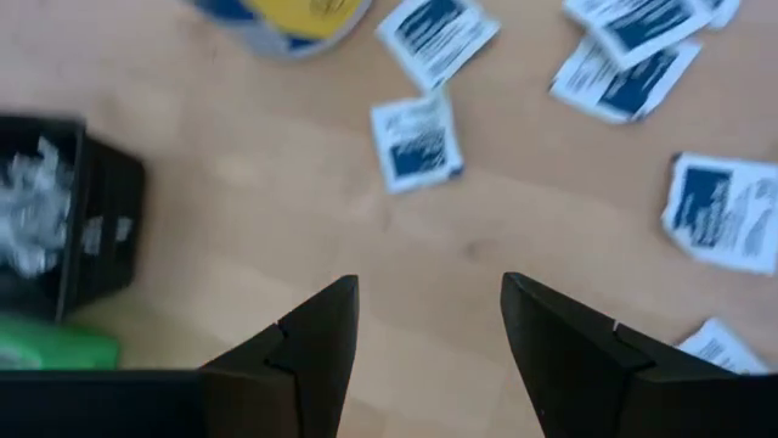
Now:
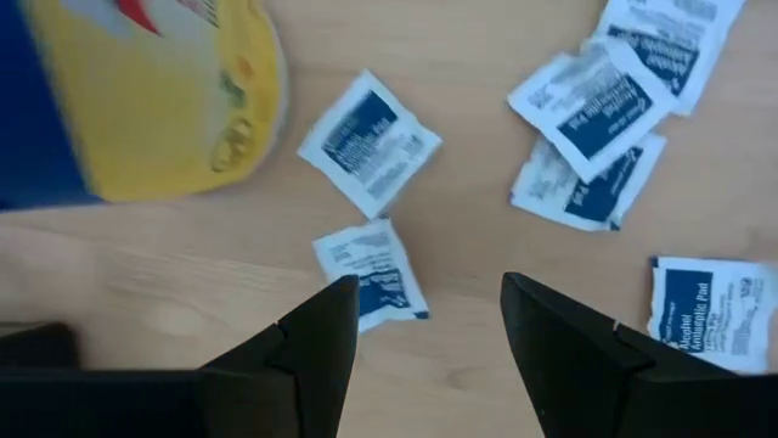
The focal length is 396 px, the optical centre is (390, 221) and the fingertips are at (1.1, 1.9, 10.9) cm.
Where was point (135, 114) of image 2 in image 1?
out of view
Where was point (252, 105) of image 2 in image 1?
out of view
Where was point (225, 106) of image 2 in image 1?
out of view
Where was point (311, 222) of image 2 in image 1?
[373, 94]
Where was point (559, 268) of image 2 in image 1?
[587, 156]
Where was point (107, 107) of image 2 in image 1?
out of view
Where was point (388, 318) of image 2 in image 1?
[423, 182]
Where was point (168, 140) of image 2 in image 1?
out of view
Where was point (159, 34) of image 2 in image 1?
out of view
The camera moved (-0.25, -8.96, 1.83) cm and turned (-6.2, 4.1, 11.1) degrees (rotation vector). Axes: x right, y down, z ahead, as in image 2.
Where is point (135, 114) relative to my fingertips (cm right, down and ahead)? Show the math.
Same point in image 1: out of view, so can't triangulate
Depth by eye ~ 10.2 cm
Right of the camera = (x - centre x) * depth / focal length = (135 - 390) * 10.2 / 396 = -6.6 cm
Down from the camera = (y - centre y) * depth / focal length = (114 - 221) * 10.2 / 396 = -2.8 cm
Offset = (right, down, depth) - fingertips = (-6.6, -2.8, 10.2) - (1.1, 1.9, 10.9) = (-7.7, -4.7, -0.7) cm
Between the fingers? no
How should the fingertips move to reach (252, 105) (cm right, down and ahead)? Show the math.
Same point in image 1: out of view, so can't triangulate
Depth by eye ~ 15.0 cm
Right of the camera = (x - centre x) * depth / focal length = (252 - 390) * 15.0 / 396 = -5.2 cm
Down from the camera = (y - centre y) * depth / focal length = (105 - 221) * 15.0 / 396 = -4.4 cm
Offset = (right, down, depth) - fingertips = (-5.2, -4.4, 15.0) - (1.1, 1.9, 10.9) = (-6.3, -6.3, 4.1) cm
Between the fingers? no
